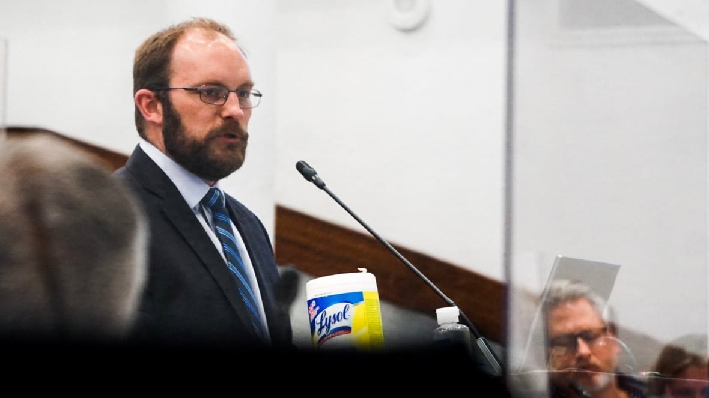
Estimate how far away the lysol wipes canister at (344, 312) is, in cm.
595.6
